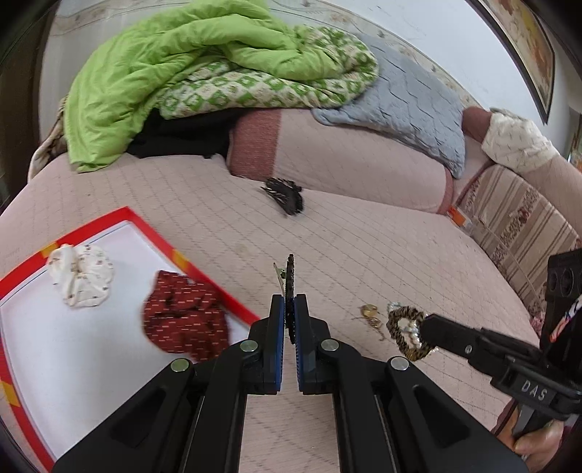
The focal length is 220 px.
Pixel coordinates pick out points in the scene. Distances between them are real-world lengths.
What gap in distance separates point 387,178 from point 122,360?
0.681m

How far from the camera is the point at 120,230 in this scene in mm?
242

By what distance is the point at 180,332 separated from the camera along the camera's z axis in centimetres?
14.9

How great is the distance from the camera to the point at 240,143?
47.6 centimetres

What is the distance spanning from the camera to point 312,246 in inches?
13.57

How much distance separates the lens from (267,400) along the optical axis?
16.0 cm

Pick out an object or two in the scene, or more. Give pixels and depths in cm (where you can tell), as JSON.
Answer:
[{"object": "leopard scrunchie", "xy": [404, 332], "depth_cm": 15.1}, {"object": "pink couch seat", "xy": [364, 247], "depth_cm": 38.5}, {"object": "white scrunchie", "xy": [81, 276]}, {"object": "thin dark hair clip", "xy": [289, 287]}]

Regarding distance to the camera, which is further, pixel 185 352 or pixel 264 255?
pixel 264 255

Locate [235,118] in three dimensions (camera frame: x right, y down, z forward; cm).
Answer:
(-12.7, -29.5, 45.8)

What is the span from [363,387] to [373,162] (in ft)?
1.947

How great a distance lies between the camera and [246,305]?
234 mm

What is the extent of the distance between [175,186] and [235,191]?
118 millimetres

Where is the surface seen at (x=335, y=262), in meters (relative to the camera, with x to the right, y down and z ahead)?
(0.069, 0.029, 0.332)

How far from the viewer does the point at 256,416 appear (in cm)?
14.5

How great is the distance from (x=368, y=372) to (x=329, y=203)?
446mm

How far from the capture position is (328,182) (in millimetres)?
550

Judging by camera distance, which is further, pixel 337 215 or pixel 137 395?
pixel 337 215

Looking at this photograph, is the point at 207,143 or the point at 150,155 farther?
the point at 207,143
